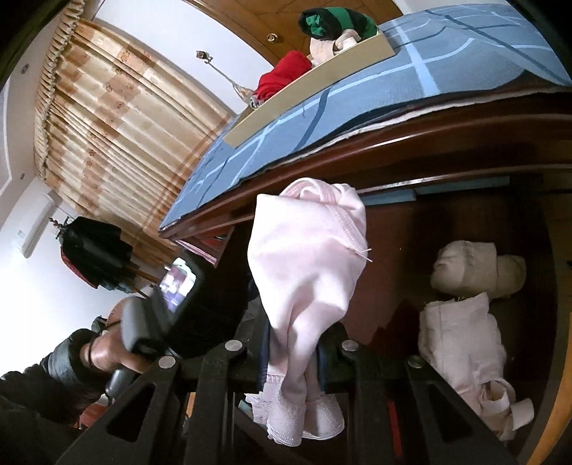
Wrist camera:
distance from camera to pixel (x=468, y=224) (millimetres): 176
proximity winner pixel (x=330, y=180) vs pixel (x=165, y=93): pixel (x=330, y=180)
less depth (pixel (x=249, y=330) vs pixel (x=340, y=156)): pixel (x=249, y=330)
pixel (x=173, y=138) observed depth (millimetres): 1332
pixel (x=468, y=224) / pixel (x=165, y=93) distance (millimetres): 1601
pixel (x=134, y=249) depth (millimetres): 2256
